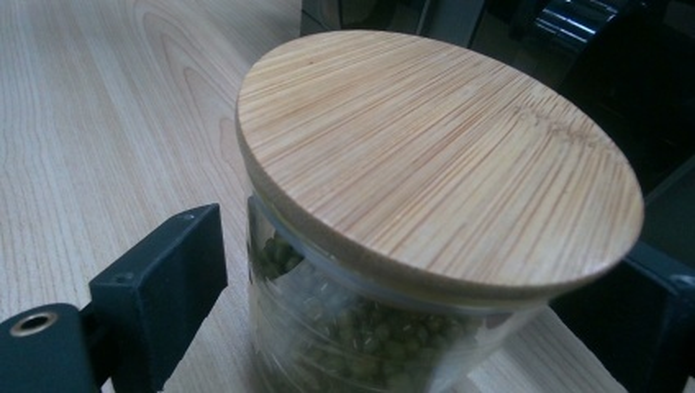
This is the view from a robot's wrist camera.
depth from camera for the spot at pixel x=179, y=195
Reply in plain English. Looking through the camera, the spot at pixel x=179, y=195 is about 15.9 cm away.
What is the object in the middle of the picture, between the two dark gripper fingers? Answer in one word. Jar
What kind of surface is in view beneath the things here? A light wood-grain tabletop
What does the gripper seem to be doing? It seems to be getting ready to grasp the container between its jaws.
Which has more distance from the camera: the wooden lid @ x=435, y=154 or the spot at pixel x=123, y=28? Reply in plain English. Measured from the camera, the farther of the spot at pixel x=123, y=28 and the wooden lid @ x=435, y=154 is the spot at pixel x=123, y=28.
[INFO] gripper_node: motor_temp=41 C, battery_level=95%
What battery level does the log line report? The log line reports a battery level of 95%.
Which is farther from the spot the photo was taken from, the spot at pixel x=166, y=148 or the spot at pixel x=218, y=61? Reply in plain English. Between the spot at pixel x=166, y=148 and the spot at pixel x=218, y=61, the more distant from the lens is the spot at pixel x=218, y=61.
